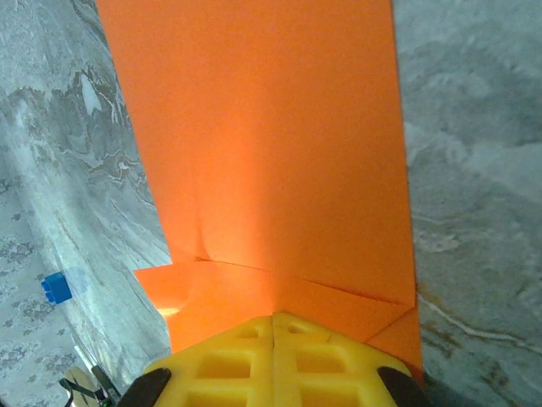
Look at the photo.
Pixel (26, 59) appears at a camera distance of 8.6 in.
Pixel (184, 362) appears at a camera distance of 2.6 in.
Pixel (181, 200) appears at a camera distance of 4.5 in.
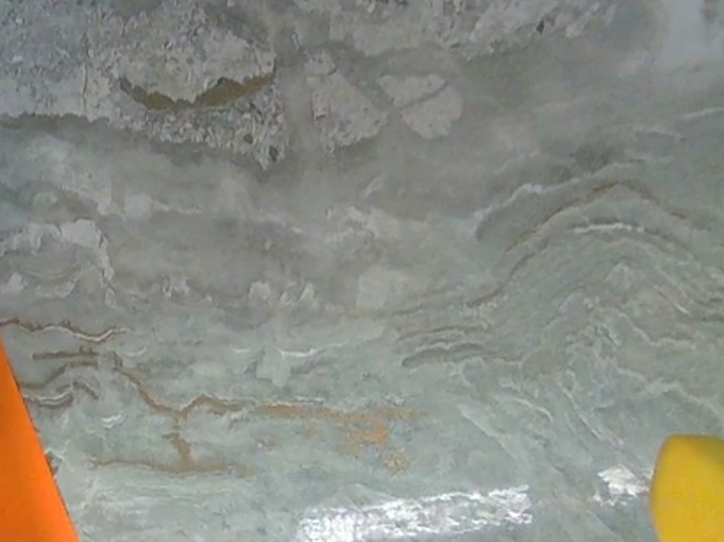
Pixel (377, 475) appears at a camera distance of 6.1 in.
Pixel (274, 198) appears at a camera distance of 5.8 in.
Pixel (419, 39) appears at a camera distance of 5.1 in.
